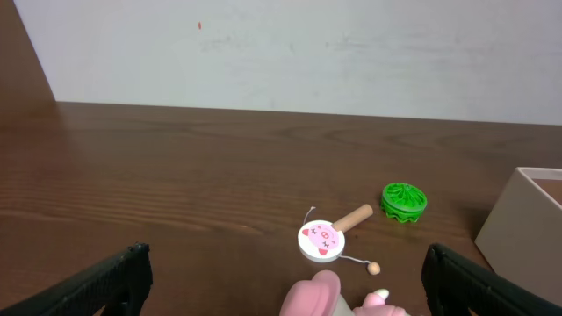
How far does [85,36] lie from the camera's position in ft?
1.829

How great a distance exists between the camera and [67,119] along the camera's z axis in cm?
55.8

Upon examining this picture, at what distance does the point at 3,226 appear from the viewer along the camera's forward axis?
0.318m

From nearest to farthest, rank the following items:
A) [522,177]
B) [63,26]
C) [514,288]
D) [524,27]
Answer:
[514,288] → [522,177] → [524,27] → [63,26]

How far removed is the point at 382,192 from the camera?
0.388 metres

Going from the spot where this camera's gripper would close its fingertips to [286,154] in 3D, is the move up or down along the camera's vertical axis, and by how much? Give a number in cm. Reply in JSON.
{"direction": "up", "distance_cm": 4.1}

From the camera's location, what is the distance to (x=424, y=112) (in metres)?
0.592

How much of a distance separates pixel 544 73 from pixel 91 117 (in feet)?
2.911

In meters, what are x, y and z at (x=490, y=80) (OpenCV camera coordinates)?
(0.400, -0.152, 0.547)

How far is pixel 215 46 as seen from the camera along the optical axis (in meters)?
0.549

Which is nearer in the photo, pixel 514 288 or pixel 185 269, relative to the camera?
pixel 514 288

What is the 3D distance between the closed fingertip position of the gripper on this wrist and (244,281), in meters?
0.197

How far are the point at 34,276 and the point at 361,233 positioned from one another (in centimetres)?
32.9

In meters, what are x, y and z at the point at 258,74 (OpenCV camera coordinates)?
(-0.051, -0.170, 0.573)

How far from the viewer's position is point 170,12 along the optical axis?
1.716 ft

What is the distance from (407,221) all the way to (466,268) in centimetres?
29.2

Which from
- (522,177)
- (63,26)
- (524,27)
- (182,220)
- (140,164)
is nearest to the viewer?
(522,177)

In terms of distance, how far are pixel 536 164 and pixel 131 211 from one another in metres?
0.614

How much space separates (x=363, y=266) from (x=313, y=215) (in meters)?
0.085

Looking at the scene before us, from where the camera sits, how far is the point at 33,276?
0.875 feet

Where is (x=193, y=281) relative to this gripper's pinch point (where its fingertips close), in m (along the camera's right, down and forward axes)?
(-0.084, 0.082, 0.172)

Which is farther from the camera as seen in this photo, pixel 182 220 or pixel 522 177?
pixel 182 220

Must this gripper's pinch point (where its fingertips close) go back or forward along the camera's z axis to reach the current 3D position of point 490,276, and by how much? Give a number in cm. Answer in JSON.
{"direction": "back", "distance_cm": 2.7}

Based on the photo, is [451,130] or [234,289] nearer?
[234,289]

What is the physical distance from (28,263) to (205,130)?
317 mm

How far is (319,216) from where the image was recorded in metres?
0.347

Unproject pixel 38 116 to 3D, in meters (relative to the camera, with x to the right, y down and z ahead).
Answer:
(-0.498, -0.086, 0.571)
